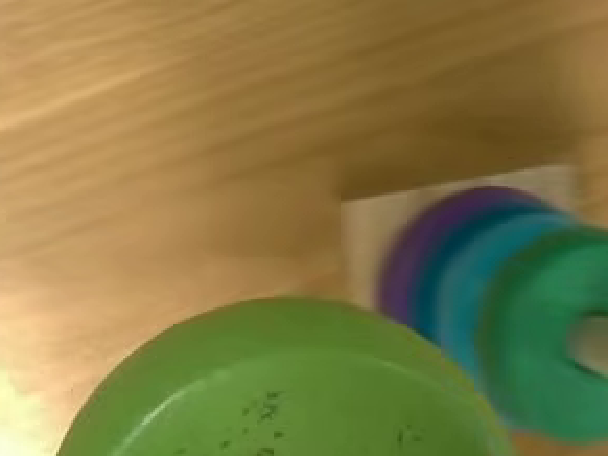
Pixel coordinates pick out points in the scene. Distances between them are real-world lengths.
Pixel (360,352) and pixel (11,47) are 0.23 metres apart.
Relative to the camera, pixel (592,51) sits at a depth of 0.31 metres.
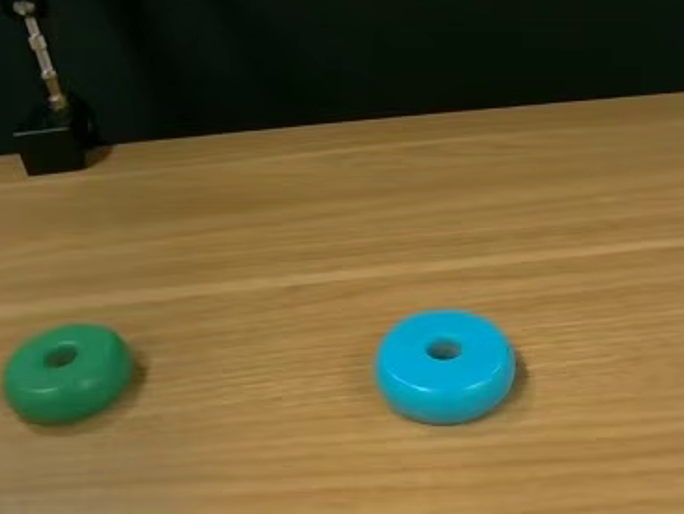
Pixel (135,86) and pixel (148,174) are 0.20 metres apart.
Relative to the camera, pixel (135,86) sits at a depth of 0.73 metres.
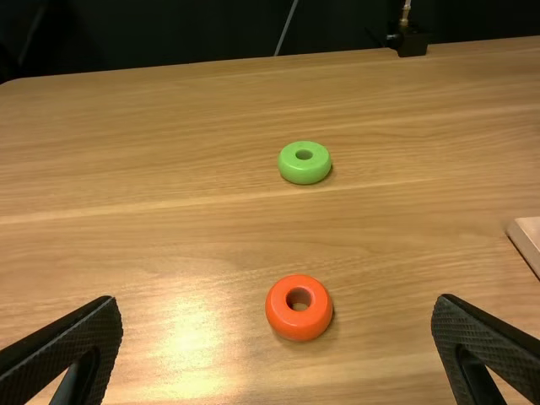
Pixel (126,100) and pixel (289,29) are 0.31 metres apart.
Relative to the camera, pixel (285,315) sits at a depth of 0.20 metres.
